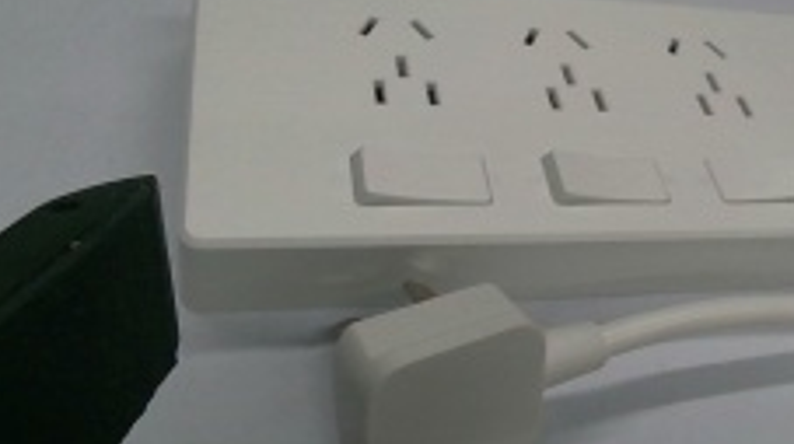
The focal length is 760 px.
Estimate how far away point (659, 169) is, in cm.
18.6
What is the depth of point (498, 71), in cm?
19.4
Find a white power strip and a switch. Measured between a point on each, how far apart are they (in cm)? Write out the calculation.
White power strip: pixel (543, 145), depth ≈ 18.2 cm
Switch: pixel (400, 176), depth ≈ 16.3 cm
Difference across the image ≈ 3.3 cm
Depth difference = 18.2 − 16.3 = 1.9 cm
Total distance = √(difference across the image² + depth difference²) = √(3.3² + 1.9²) = 3.8 cm
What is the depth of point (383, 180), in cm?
16.0
